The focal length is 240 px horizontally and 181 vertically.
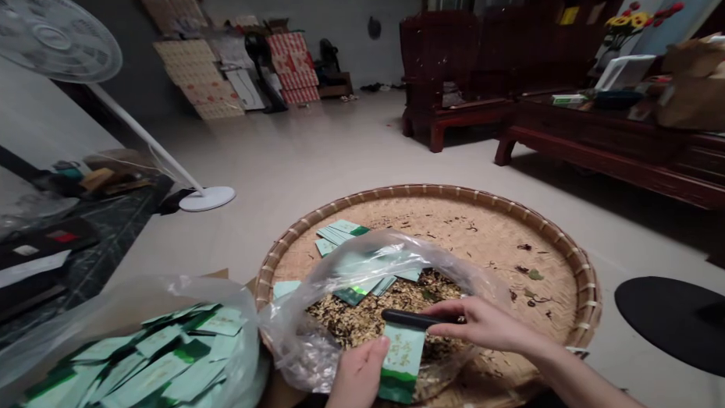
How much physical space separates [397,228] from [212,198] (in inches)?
62.44

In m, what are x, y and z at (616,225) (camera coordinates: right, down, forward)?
(1.434, 0.156, 1.226)

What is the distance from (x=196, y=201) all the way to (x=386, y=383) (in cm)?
200.3

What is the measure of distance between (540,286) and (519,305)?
75 mm

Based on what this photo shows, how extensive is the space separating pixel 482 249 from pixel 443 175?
4.429ft

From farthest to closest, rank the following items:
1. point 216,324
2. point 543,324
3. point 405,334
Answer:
point 216,324 → point 543,324 → point 405,334

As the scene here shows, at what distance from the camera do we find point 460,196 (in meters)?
0.712

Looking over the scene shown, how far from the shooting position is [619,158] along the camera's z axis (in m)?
1.069

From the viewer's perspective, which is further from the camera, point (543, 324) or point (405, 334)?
point (543, 324)

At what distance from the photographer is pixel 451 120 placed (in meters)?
1.821

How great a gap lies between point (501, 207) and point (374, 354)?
1.836ft

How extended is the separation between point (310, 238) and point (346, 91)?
4.884 meters

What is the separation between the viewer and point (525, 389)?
10.27 inches

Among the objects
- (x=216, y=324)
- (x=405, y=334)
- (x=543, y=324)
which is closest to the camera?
(x=405, y=334)

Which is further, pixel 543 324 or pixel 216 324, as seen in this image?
pixel 216 324

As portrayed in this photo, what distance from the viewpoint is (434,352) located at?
13.52 inches

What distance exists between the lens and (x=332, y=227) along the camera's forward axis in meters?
0.725

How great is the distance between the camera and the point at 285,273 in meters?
0.601

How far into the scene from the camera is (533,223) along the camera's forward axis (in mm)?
552

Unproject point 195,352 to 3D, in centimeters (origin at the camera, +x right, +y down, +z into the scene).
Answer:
(-29.6, 34.9, 42.9)

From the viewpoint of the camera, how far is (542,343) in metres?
0.217

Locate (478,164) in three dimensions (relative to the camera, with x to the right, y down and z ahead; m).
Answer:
(0.886, -0.393, 1.827)
